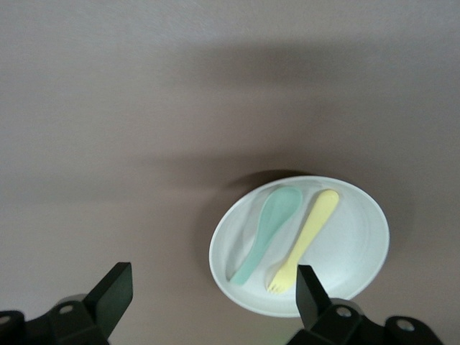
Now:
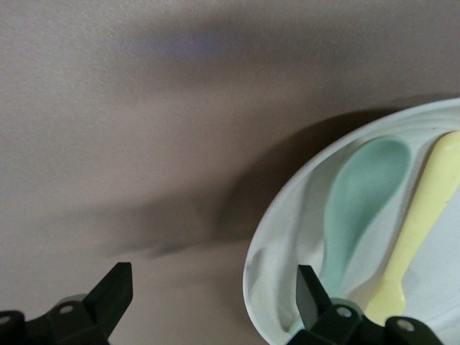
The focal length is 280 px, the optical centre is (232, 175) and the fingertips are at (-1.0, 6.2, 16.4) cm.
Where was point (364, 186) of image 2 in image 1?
[281, 207]
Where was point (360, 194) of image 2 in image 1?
[278, 210]
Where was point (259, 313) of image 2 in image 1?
[216, 266]
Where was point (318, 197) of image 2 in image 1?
[257, 207]
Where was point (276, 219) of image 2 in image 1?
[234, 214]
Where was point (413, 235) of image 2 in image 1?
[305, 239]
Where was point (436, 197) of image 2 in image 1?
[318, 220]
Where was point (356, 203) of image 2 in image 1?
[276, 214]
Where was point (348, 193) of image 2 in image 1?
[274, 209]
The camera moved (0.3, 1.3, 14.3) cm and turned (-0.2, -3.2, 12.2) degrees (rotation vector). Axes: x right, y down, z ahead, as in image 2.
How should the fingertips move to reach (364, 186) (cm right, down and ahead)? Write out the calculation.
Same point in image 1: (281, 207)
Lens distortion: small
Corrected for the turn = (281, 207) rotated by (0.2, 3.2, -12.2) degrees = (303, 194)
Parallax in x = 303 - 364 = -61 px
Pixels from centre = 303 - 232 = 71 px
Depth = (focal length · move right - pixels from centre · move ahead) / parallax = (280 · 0.3 - 71 · 14.3) / (-61) = (84 - 1015.3) / (-61) = -931.3 / (-61) = 15.3 cm
Right of the camera = (x - centre x) · depth / focal length = (364 - 232) · 15.3 / 280 = 7.2 cm
Down from the camera = (y - centre y) · depth / focal length = (186 - 175) · 15.3 / 280 = 0.6 cm
Offset = (right, down, depth) - fingertips = (7.2, 0.6, 15.3) - (-1.0, 6.2, 16.4) = (8.2, -5.6, -1.1) cm
Between the fingers? no
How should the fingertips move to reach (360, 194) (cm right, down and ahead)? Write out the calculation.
Same point in image 1: (278, 210)
Lens distortion: small
Corrected for the turn = (278, 210) rotated by (0.2, 3.2, -12.2) degrees = (300, 197)
Parallax in x = 300 - 360 = -60 px
Pixels from centre = 300 - 232 = 68 px
Depth = (focal length · move right - pixels from centre · move ahead) / parallax = (280 · 0.3 - 68 · 14.3) / (-60) = (84 - 972.4) / (-60) = -888.4 / (-60) = 14.8 cm
Right of the camera = (x - centre x) · depth / focal length = (360 - 232) · 14.8 / 280 = 6.8 cm
Down from the camera = (y - centre y) · depth / focal length = (194 - 175) · 14.8 / 280 = 1.0 cm
Offset = (right, down, depth) - fingertips = (6.8, 1.0, 14.8) - (-1.0, 6.2, 16.4) = (7.8, -5.2, -1.6) cm
Between the fingers? no
